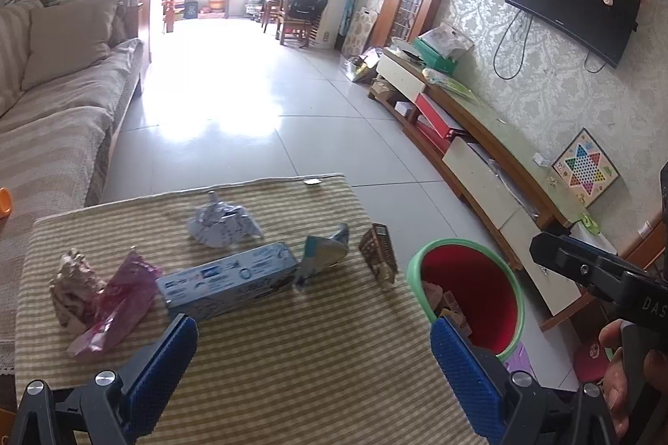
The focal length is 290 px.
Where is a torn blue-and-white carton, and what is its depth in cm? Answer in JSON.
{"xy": [321, 252], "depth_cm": 33.0}
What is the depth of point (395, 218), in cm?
114.5
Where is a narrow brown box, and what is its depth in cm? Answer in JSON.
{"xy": [379, 252], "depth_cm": 34.5}
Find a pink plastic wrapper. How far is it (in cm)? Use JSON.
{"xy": [118, 305], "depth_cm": 25.6}
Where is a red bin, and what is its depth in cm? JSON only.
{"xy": [470, 292], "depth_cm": 55.0}
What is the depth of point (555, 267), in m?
0.118
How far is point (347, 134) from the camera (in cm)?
148.4
